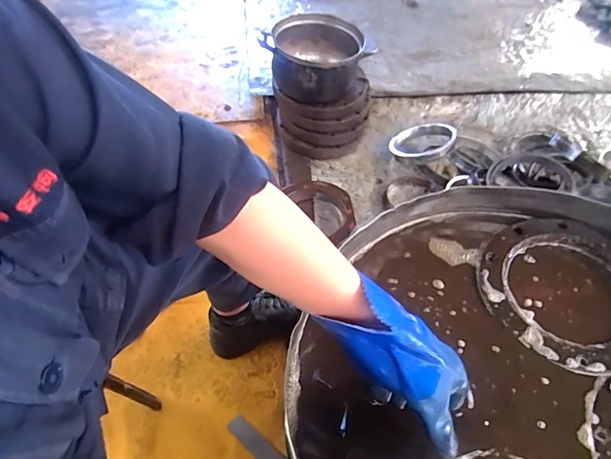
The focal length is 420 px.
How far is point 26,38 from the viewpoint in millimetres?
227

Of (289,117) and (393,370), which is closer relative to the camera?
(393,370)

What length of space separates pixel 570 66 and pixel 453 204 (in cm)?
120.1

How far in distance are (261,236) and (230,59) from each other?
143.2 centimetres

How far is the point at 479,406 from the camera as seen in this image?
468 millimetres

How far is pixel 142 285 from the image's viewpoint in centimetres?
49.9

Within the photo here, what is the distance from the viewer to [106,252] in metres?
0.467

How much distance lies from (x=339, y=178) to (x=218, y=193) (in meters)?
0.873

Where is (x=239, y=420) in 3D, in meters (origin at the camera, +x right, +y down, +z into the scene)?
(-0.125, 0.362, 0.771)

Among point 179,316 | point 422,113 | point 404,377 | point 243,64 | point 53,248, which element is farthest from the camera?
point 243,64

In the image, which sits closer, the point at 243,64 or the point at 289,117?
the point at 289,117

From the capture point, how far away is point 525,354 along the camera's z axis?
503 millimetres

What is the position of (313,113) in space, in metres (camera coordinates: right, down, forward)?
(0.018, -0.295, 1.120)

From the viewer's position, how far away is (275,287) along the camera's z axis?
0.375 metres

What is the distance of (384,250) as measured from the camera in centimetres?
60.8

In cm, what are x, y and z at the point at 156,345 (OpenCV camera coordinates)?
(-31.8, 24.7, 87.6)

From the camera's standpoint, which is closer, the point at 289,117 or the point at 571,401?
the point at 571,401

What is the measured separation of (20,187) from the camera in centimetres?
23.3

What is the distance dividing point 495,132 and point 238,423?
1.093 m

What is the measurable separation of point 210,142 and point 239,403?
24.54 inches

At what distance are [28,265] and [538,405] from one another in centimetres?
51.3

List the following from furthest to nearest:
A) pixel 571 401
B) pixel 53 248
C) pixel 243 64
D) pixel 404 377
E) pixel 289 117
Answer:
pixel 243 64, pixel 289 117, pixel 571 401, pixel 404 377, pixel 53 248

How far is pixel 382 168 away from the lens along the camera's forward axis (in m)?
1.197
